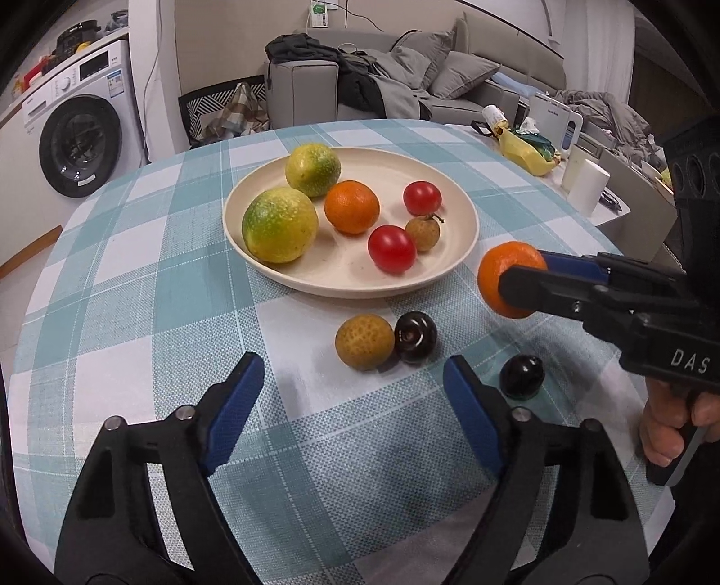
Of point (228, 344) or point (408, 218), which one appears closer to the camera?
point (228, 344)

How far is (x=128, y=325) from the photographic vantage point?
144mm

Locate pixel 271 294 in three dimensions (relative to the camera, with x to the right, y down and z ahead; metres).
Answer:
(-0.051, 0.008, 0.170)

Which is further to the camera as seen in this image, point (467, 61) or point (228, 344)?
point (467, 61)

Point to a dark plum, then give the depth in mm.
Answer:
[415,336], 131 mm

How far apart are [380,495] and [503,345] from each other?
0.369ft

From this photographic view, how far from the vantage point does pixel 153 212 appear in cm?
23.3

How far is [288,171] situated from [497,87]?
5.329 feet

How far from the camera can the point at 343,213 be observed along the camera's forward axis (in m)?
0.184

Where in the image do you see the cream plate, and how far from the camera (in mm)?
(468, 225), 195 mm

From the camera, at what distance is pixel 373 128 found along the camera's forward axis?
411 millimetres

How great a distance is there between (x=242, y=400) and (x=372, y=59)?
1412 millimetres

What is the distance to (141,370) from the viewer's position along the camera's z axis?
125 millimetres

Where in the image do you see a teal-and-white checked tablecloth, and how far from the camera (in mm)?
[134, 279], 171 mm

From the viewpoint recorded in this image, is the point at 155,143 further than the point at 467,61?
No

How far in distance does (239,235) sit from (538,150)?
0.743 metres

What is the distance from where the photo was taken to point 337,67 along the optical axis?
803mm

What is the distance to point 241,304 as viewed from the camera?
163 millimetres

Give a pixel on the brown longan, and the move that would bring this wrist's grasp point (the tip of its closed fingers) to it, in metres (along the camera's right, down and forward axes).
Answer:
(365, 342), offset (0.006, -0.008, -0.007)

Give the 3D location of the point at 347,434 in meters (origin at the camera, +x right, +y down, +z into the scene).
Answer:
(-0.002, 0.071, 0.116)

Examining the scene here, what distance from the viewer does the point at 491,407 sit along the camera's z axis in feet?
0.242
